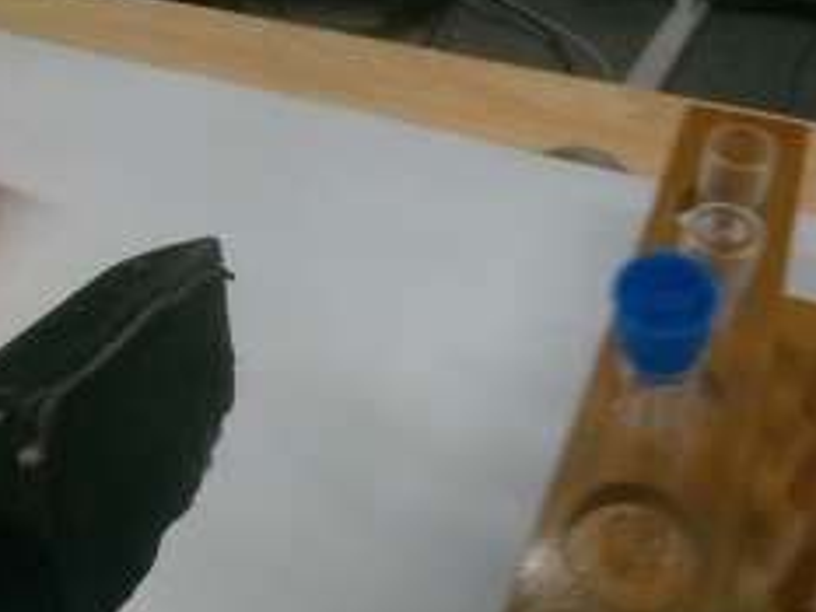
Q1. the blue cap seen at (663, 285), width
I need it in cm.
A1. 1.4 cm.

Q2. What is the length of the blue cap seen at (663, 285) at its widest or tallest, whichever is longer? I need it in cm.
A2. 2.0 cm.

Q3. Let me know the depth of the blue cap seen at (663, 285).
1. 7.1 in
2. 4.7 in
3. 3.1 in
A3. 2

